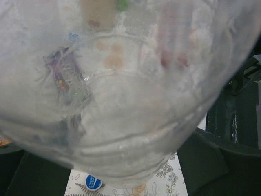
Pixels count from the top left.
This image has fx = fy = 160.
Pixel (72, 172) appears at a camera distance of 27.0 centimetres.
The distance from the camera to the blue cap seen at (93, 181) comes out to 25.8 centimetres.
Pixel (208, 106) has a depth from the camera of 36.4 centimetres.
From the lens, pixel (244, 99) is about 38.7 centimetres away.
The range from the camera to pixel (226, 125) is 35.5 centimetres.
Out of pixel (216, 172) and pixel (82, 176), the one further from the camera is pixel (82, 176).
